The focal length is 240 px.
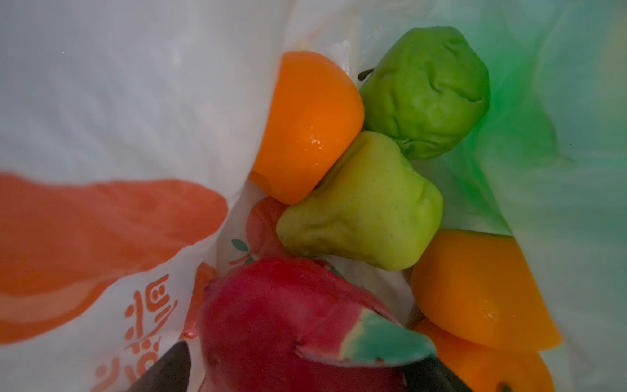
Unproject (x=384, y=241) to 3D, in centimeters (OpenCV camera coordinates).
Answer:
(3.1, 1.9, 11.0)

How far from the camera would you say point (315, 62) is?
11.3 cm

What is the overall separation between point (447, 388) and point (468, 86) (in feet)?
0.380

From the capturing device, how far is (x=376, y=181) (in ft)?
0.357

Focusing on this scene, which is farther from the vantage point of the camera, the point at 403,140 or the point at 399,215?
the point at 403,140

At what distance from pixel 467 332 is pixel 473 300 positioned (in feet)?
0.051

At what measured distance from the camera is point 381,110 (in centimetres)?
13.2

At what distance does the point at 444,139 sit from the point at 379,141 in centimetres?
3.8

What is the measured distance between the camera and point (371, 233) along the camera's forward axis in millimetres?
110

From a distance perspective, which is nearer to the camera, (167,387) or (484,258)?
(167,387)

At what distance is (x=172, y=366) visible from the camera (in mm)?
73

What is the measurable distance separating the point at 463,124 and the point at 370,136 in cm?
4.7

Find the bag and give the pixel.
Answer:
[106, 87]

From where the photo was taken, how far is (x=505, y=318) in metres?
0.117

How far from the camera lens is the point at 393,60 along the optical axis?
0.127 meters

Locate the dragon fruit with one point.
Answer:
(275,324)

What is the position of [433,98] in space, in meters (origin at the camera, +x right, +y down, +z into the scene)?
(0.056, -0.042, 0.122)

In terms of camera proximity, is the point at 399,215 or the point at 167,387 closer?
the point at 167,387

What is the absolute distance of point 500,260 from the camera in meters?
0.124

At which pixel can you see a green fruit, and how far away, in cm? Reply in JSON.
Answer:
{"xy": [428, 92], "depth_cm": 12.2}
